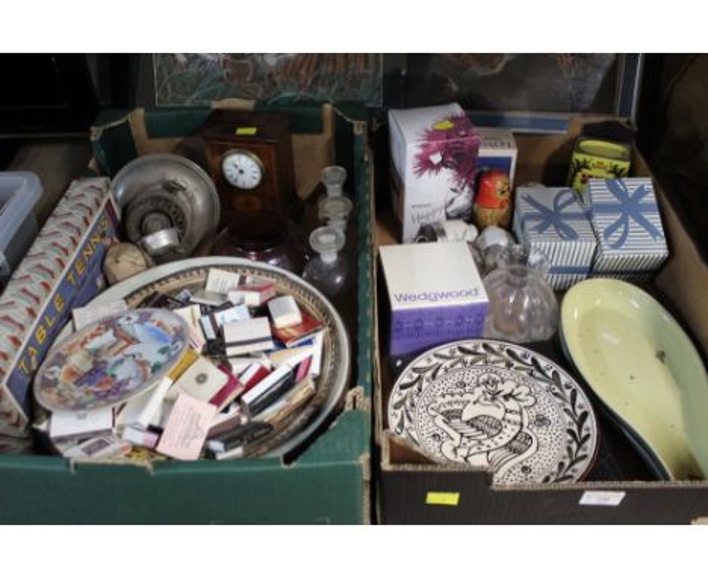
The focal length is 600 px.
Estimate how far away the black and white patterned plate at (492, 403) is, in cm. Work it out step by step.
Opposite edges: (396, 378), (597, 451)
True size: about 33.2 cm
Apparent size = sqrt((597 - 396)^2 + (451 - 378)^2) = 214 px
Distance from the camera = focal length * true size / apparent size = 600 * 33.2 / 214 = 93.1 cm
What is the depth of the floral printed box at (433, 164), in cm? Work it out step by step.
Opposite edges: (411, 107), (410, 241)
True size: about 24.8 cm
Apparent size = sqrt((411 - 410)^2 + (241 - 107)^2) = 134 px
Distance from the camera = focal length * true size / apparent size = 600 * 24.8 / 134 = 111.0 cm
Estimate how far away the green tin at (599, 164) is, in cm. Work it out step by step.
Opposite edges: (569, 164), (631, 164)
True size: about 12.2 cm
Apparent size = 631 - 569 = 62 px
Distance from the camera = focal length * true size / apparent size = 600 * 12.2 / 62 = 118.1 cm
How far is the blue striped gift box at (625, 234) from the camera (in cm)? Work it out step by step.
Opposite edges: (627, 177), (627, 278)
True size: about 18.3 cm
Apparent size = 278 - 177 = 101 px
Distance from the camera = focal length * true size / apparent size = 600 * 18.3 / 101 = 108.7 cm
